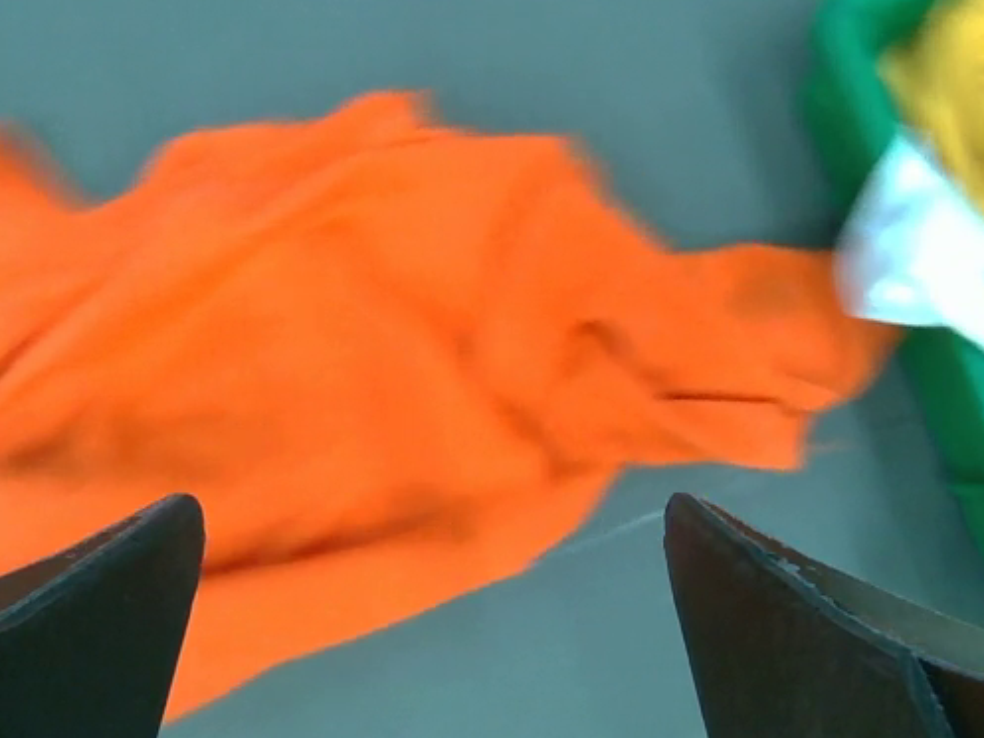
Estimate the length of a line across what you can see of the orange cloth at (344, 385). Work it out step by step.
Physical size ≈ 20.2 cm
Edge pixels: (323, 119), (365, 632)
Apparent size = √((365 − 323)² + (632 − 119)²) = 515 px
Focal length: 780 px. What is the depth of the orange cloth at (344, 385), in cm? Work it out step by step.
Depth = focal length × physical size ÷ apparent size = 780 × 20.2 ÷ 515 = 30.6 cm
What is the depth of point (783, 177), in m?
0.321
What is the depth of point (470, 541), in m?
0.299
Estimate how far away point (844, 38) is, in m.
0.260
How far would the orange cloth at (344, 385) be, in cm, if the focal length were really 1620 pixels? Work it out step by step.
Depth = focal length × physical size ÷ apparent size = 1620 × 20.2 ÷ 515 = 63.5 cm
